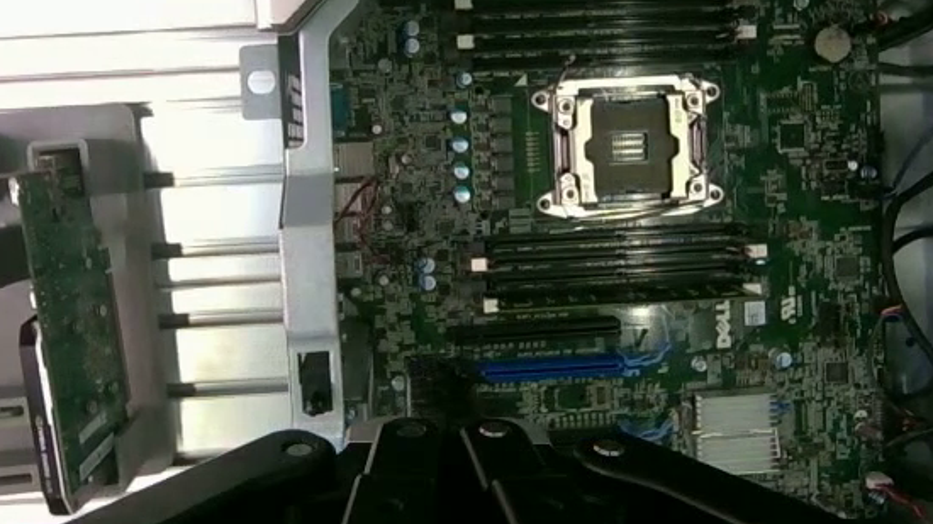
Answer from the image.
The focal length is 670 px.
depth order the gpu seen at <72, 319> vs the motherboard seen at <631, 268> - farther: motherboard
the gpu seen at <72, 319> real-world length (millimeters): 164
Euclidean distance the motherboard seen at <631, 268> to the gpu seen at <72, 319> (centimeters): 28.3
